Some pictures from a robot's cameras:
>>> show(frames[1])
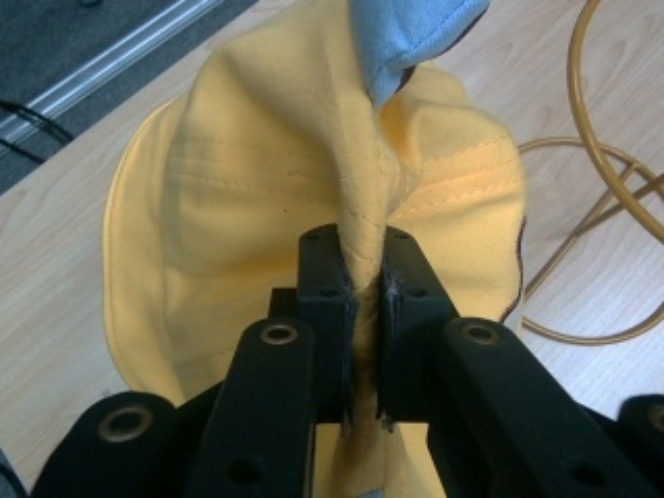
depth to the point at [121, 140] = 37 cm
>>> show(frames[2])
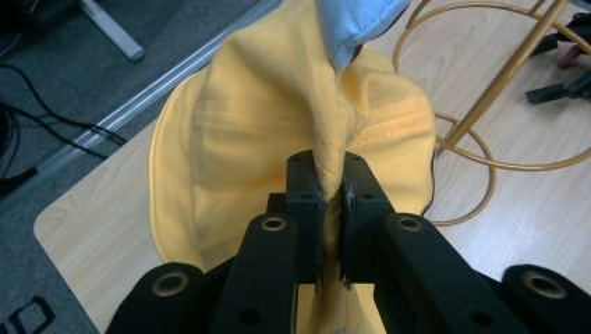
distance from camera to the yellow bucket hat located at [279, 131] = 14 cm
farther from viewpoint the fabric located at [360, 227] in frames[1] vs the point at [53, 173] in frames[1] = The point at [53, 173] in frames[1]
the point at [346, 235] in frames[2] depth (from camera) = 8 cm
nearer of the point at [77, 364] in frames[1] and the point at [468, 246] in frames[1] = The point at [468, 246] in frames[1]
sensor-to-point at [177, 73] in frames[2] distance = 123 cm
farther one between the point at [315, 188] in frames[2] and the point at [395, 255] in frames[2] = The point at [315, 188] in frames[2]
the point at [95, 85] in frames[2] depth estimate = 123 cm
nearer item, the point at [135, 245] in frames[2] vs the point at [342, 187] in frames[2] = The point at [342, 187] in frames[2]
